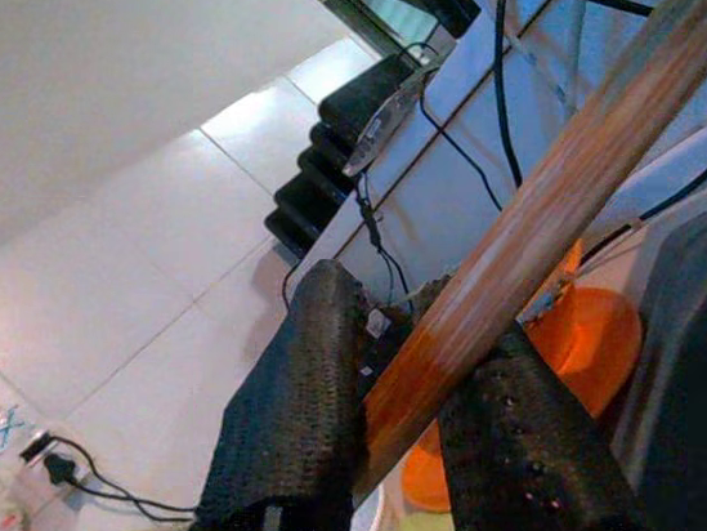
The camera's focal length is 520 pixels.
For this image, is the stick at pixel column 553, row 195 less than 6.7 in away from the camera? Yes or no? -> yes
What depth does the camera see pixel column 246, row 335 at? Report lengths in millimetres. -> 890 mm
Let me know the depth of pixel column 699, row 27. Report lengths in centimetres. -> 7.2 cm
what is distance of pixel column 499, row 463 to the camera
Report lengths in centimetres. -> 6.5 cm
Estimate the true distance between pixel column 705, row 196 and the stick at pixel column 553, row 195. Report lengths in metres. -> 0.408 m
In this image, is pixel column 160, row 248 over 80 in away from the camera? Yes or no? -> no
